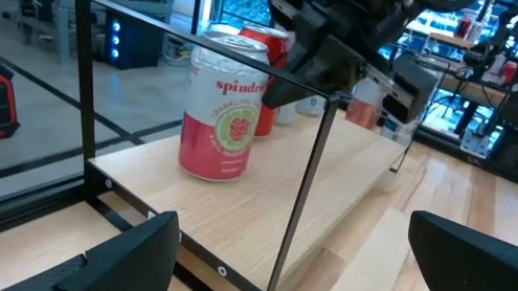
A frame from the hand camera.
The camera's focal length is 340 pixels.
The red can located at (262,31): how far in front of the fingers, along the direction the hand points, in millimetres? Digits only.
288

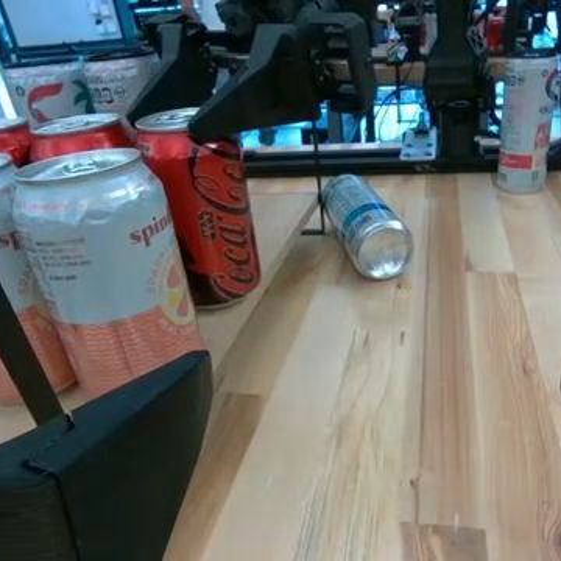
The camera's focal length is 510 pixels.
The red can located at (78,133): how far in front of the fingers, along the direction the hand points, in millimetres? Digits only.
213

